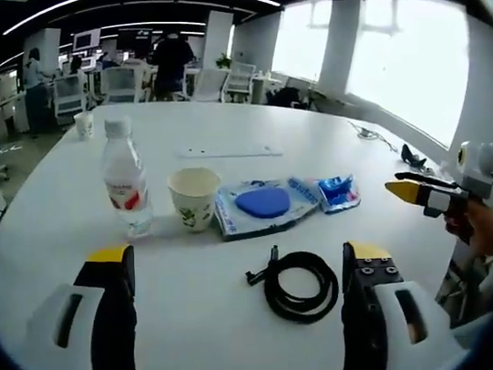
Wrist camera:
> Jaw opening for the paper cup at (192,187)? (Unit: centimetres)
roughly 5.8 centimetres
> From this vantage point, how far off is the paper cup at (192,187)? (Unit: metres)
roughly 0.284 metres
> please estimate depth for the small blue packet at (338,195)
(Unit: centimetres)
roughly 40.0 centimetres
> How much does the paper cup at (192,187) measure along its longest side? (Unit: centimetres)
roughly 9.6 centimetres
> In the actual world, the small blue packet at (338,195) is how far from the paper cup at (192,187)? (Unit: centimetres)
roughly 33.2 centimetres
